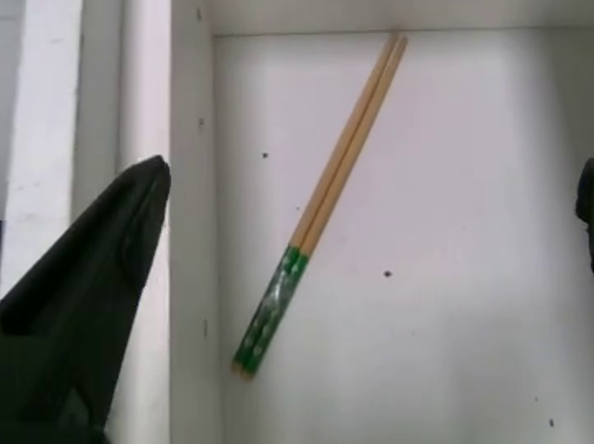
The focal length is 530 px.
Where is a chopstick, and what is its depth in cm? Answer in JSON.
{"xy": [318, 211], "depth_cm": 32.2}
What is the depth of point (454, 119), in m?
0.346
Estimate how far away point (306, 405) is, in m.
0.292
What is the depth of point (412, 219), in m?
0.324
